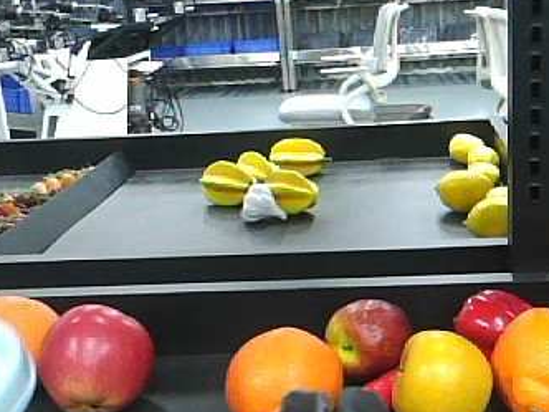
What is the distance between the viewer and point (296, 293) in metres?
0.80

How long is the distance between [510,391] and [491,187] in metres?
0.60

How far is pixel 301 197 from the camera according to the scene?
1.24 m

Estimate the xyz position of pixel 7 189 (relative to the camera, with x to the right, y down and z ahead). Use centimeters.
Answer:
(-49.1, -2.9, 156.2)

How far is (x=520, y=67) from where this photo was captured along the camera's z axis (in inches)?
29.06

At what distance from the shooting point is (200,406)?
0.73 m

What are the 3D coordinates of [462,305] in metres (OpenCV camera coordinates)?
(0.181, 0.096, 0.777)

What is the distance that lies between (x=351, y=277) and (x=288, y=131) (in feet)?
2.22

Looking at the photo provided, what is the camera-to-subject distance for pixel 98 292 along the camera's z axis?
0.83 metres

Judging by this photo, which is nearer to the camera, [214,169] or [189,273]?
[189,273]

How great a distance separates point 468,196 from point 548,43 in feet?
1.53

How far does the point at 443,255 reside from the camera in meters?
0.87

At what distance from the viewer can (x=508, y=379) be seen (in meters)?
0.63

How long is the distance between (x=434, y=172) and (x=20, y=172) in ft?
2.67

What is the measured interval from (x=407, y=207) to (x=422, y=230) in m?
0.12

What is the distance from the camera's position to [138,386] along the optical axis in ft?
2.36

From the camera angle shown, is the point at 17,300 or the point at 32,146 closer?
the point at 17,300

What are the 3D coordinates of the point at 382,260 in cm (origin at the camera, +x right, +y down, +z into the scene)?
(11.7, 6.0, 88.5)

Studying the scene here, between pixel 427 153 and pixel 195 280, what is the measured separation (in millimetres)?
756

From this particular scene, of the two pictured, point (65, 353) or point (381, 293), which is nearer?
point (65, 353)

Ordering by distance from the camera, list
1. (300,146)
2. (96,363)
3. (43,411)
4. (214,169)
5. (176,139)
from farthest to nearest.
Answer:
(176,139) → (300,146) → (214,169) → (43,411) → (96,363)

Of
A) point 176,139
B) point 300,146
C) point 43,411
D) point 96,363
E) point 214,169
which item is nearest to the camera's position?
point 96,363

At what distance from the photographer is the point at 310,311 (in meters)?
0.80
